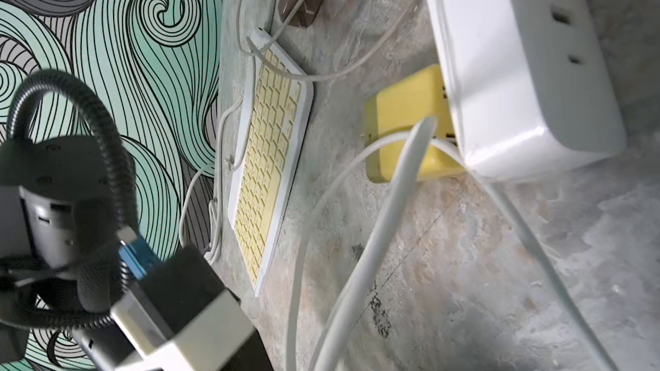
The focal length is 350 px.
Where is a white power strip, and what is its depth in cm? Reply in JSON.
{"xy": [536, 115], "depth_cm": 8.6}
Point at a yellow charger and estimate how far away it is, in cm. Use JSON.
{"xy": [414, 98], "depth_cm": 14.4}
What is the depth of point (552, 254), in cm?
12.1
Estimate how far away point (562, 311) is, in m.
0.118
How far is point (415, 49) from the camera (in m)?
0.174
